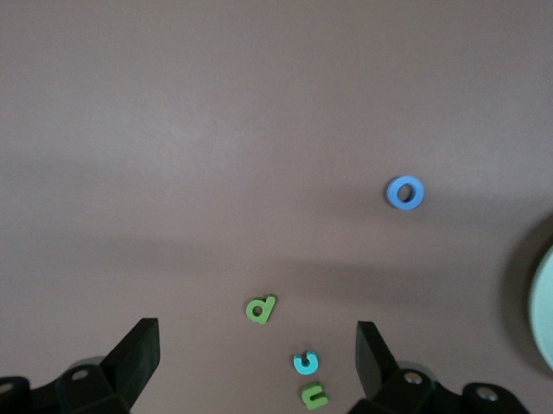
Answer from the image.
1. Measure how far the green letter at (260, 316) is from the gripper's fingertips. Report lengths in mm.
The fingertips are 190 millimeters from the green letter at (260, 316).
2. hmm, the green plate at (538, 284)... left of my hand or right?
Right.
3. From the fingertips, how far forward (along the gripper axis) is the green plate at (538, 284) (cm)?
Around 14.4 centimeters forward.
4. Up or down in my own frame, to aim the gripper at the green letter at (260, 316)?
For pointing at the green letter at (260, 316), the required vertical shift in the gripper's own frame is down.
